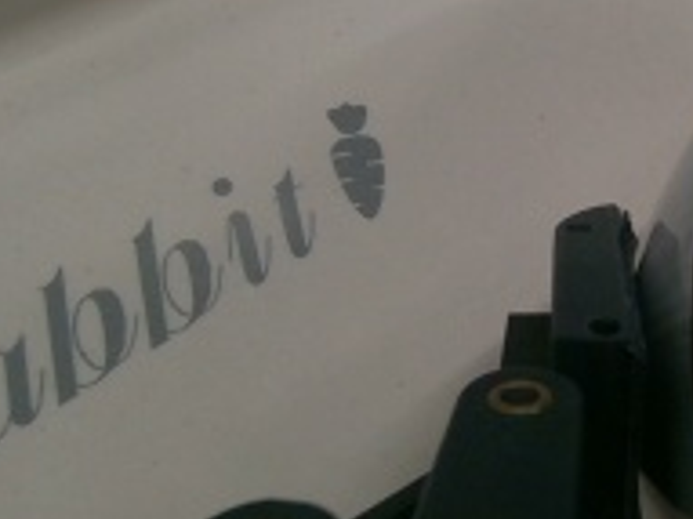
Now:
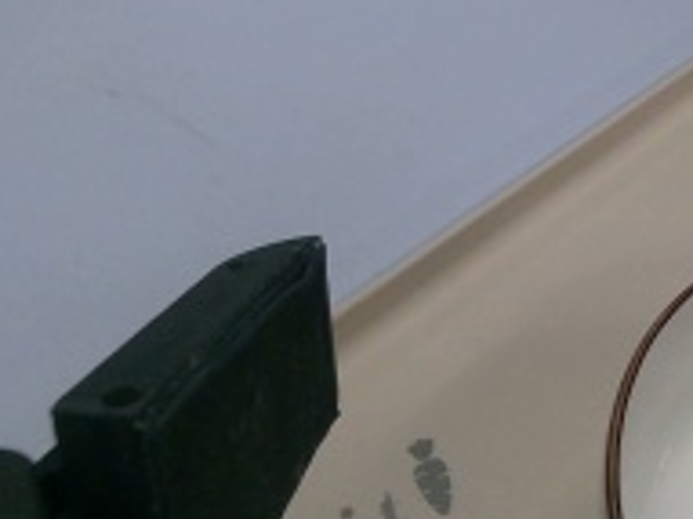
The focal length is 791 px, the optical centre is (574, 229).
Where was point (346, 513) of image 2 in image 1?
[222, 187]
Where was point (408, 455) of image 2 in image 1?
[327, 122]
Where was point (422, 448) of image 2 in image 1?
[350, 117]
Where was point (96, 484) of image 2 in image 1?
on the gripper
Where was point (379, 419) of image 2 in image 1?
[289, 61]
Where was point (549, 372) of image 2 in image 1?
[550, 52]
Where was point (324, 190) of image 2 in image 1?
out of view
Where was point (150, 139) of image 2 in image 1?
out of view
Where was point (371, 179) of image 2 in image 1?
out of view
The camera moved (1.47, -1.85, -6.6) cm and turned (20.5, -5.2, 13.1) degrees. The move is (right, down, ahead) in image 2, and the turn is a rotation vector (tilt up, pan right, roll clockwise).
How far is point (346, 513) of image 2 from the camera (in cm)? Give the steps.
Match in image 1: (222, 187)
Lens distortion: small
Corrected for the turn = (222, 187) rotated by (-20.5, 5.2, -13.1) degrees = (318, 549)
Shift in y = 549 - 513 = 36 px
Pixels from centre = 549 - 229 = 320 px
Depth = (focal length * move down - pixels from centre * move ahead) / shift = (791 * (-1.85) - 320 * (-6.6)) / 36 = (-1463.35 - (-2112)) / 36 = 648.65 / 36 = 18.0 cm
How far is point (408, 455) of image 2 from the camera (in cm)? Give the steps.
Match in image 1: (327, 122)
Lens distortion: small
Corrected for the turn = (327, 122) rotated by (-20.5, 5.2, -13.1) degrees = (413, 457)
Shift in x = 413 - 408 = 5 px, too small to triangulate
Depth by eye ≈ 19.8 cm
